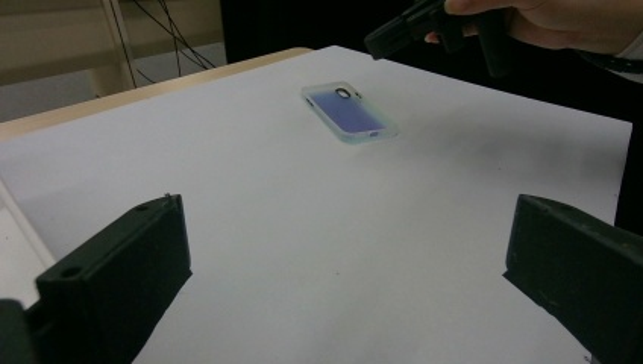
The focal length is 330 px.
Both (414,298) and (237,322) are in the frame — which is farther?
(414,298)

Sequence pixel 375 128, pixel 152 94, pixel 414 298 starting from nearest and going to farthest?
1. pixel 414 298
2. pixel 375 128
3. pixel 152 94

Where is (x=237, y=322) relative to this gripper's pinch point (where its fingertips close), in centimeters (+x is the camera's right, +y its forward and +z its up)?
(-5.9, 8.1, -7.6)

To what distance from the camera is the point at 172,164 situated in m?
0.320

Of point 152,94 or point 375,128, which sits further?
point 152,94

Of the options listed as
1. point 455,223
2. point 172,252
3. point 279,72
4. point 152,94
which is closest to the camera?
point 172,252

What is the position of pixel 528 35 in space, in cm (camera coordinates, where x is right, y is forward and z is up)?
(19.4, 30.5, 13.7)

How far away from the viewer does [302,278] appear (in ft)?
0.734

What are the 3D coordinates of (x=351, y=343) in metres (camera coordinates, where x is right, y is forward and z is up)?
(0.017, 0.189, -0.093)

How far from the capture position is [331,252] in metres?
0.245

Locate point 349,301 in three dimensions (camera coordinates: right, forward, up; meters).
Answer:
(0.018, 0.212, -0.077)

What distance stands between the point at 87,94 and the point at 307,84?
6.801 ft

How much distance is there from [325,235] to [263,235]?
0.158 ft

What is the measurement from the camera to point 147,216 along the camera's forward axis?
0.244 ft

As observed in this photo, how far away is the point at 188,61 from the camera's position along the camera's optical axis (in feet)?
6.044

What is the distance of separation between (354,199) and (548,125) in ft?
1.098

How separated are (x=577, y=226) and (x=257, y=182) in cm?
26.1

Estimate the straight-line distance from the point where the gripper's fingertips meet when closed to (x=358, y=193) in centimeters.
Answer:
19.2

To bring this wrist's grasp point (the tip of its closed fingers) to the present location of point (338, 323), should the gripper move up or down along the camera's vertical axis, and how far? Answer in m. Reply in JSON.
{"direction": "down", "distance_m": 0.078}

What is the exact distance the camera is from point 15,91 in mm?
1750

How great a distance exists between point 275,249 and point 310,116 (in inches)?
9.06

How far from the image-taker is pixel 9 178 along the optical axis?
0.287 m

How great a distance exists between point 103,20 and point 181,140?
1.532 metres

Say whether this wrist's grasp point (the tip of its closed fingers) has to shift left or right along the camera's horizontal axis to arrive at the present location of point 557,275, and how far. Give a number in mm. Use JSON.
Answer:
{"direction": "right", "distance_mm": 46}

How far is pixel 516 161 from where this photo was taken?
370mm

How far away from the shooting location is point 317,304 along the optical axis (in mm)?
209

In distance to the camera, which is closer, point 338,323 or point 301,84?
point 338,323
